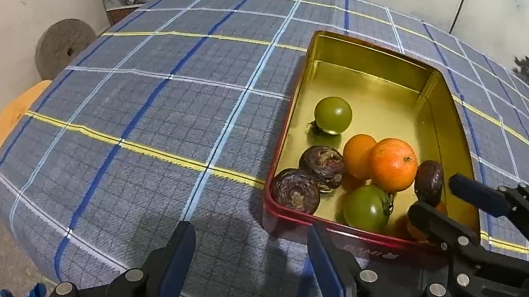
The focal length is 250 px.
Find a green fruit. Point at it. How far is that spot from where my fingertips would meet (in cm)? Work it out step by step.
Where the fingertips would meet: pixel (249, 226), depth ≈ 13.1 cm
Green fruit: pixel (333, 113), depth ≈ 21.1 cm
Forward = object depth - fingertip depth = 21.1 - 13.1 = 8.0 cm
Right of the fingertips ≈ 7.5 cm
Down from the fingertips ≈ -7.8 cm
Distance = sqrt(forward^2 + right^2 + down^2) = sqrt(8.0^2 + 7.5^2 + (-7.8)^2) = 13.5 cm
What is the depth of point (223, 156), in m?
0.22
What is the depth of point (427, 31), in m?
0.41
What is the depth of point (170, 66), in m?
0.30
